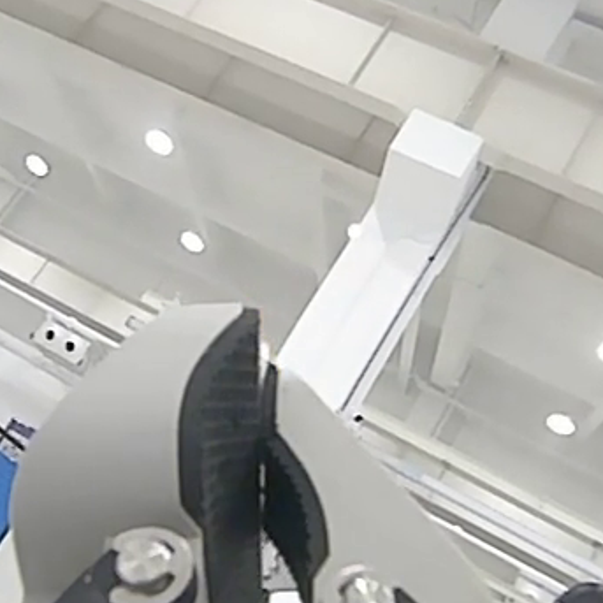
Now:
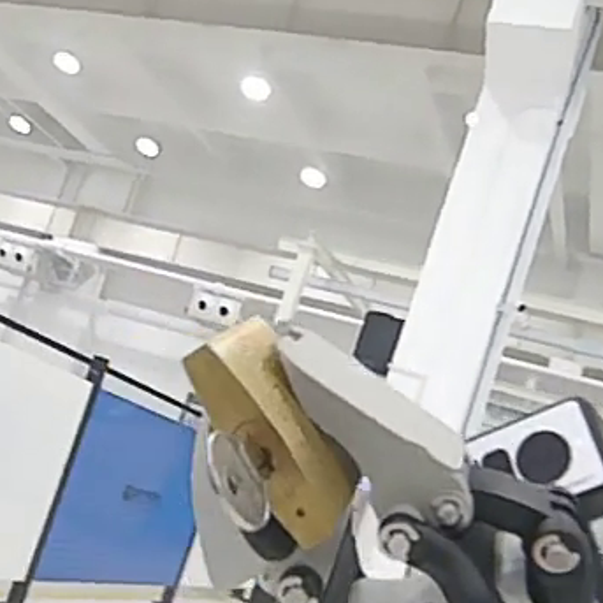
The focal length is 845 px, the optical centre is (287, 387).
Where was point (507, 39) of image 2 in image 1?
[403, 169]
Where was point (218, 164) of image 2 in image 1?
[103, 202]
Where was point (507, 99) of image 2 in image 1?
[390, 223]
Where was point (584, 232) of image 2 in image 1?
[429, 362]
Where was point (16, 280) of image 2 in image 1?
out of view
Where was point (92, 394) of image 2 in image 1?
out of view
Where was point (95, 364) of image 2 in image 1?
out of view
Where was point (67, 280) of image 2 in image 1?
out of view
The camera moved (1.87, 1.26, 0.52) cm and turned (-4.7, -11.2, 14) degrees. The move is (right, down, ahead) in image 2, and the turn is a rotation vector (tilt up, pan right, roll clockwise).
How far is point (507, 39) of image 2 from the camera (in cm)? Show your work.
Match in image 1: (403, 169)
Lens distortion: small
Without the rotation = (403, 169) rotated by (4.7, 11.2, -14) degrees = (512, 39)
Disparity in x = 512 − 507 = 5 px, too small to triangulate
Depth by eye ≈ 652.4 cm
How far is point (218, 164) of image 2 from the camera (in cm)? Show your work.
Match in image 1: (103, 202)
Lens distortion: small
Without the rotation = (103, 202) rotated by (4.7, 11.2, -14) degrees = (221, 165)
Disparity in x = 221 − 218 = 3 px, too small to triangulate
Depth by eye ≈ 1042.2 cm
